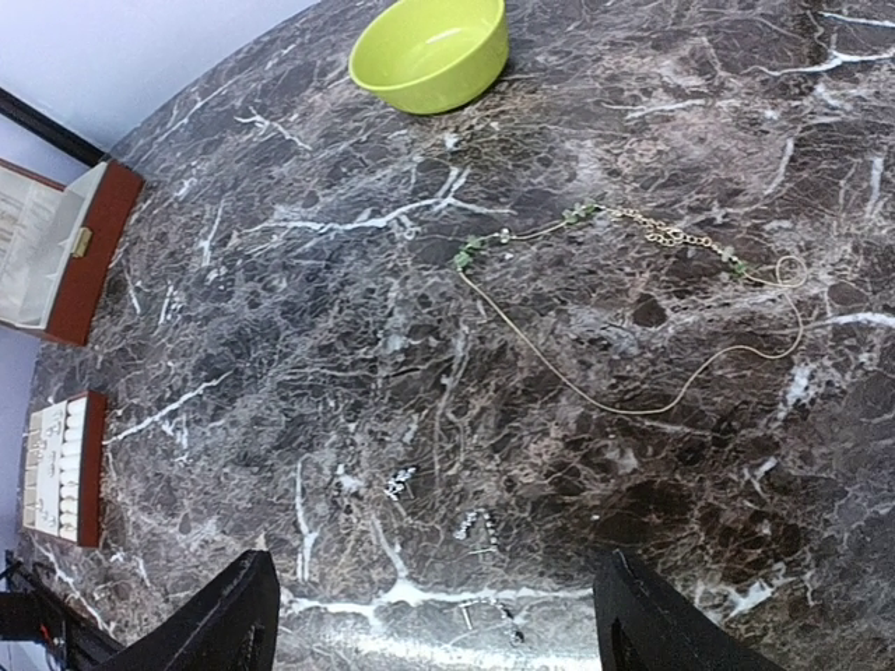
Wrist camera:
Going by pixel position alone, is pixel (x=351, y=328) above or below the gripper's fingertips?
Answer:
Above
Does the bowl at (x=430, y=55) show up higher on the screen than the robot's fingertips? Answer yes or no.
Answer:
Yes
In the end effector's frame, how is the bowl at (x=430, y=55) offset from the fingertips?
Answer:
0.5 cm to the left, 14.0 cm up and 31.1 cm forward
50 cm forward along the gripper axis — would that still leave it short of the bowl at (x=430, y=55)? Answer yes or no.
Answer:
No
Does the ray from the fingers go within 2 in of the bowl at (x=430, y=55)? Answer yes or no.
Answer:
No
